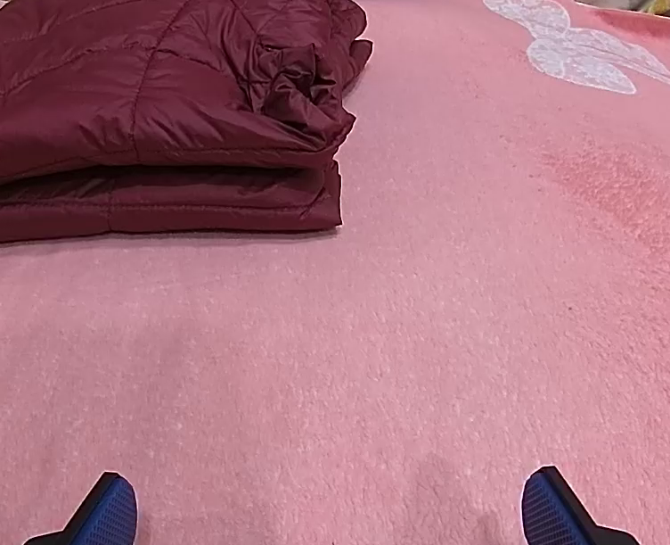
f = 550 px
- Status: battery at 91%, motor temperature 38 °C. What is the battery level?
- The battery is at 91%.
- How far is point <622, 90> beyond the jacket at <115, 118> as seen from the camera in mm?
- 229mm farther.
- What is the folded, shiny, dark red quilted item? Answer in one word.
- Jacket
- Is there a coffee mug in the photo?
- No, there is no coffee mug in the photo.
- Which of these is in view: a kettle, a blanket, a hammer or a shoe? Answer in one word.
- Blanket
